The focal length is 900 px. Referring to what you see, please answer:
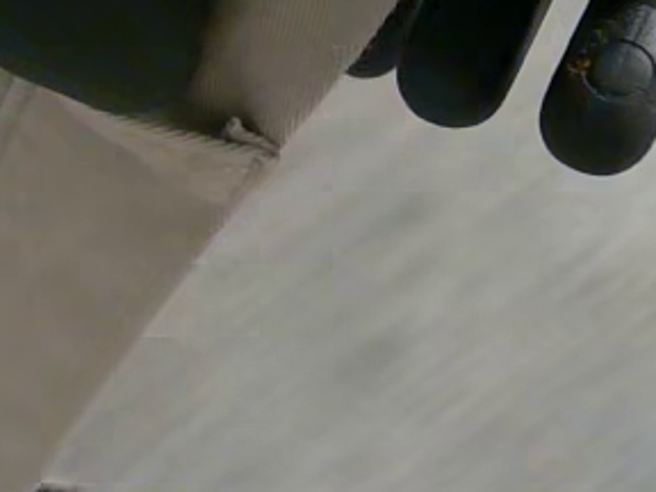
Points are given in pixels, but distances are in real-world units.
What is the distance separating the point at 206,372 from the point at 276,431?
53 mm

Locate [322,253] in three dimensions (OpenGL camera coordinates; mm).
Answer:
(-3, -4, -542)

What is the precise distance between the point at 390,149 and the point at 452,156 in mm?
38

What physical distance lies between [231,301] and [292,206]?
0.223 ft

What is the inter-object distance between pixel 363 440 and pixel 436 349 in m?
0.066

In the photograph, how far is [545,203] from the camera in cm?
54.7

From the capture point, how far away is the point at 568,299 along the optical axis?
53.5cm

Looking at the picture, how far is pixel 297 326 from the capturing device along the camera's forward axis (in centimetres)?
53.3

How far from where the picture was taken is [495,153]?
55.3cm

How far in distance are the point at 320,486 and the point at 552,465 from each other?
0.427ft

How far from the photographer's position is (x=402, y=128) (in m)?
0.559

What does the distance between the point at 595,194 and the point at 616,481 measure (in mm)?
165

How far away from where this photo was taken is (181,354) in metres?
0.530

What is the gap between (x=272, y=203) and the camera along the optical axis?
0.548 meters

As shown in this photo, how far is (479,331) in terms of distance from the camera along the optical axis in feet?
1.745

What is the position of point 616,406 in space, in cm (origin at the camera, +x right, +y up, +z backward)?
(16.4, -9.0, -52.3)

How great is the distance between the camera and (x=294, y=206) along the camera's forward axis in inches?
21.56

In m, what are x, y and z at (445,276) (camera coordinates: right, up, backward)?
(0.070, -0.017, -0.539)
